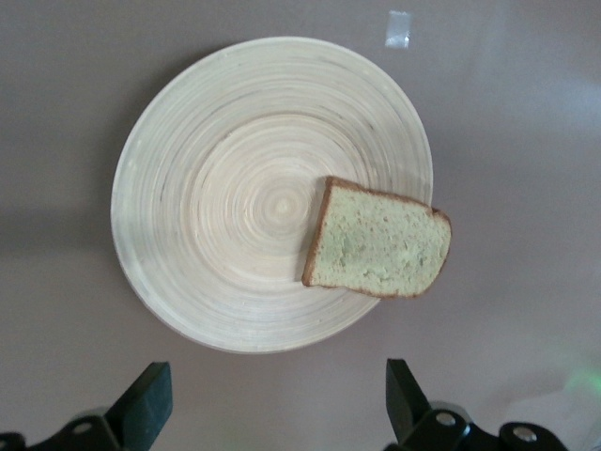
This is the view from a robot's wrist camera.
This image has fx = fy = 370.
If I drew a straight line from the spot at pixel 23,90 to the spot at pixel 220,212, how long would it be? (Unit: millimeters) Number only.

170

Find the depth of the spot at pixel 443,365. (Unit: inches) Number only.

22.9

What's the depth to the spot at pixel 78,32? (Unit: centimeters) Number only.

25.8

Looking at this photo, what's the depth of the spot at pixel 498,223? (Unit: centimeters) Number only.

49.5

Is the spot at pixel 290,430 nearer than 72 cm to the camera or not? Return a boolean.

True

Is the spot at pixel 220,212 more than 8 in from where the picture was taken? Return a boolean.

True

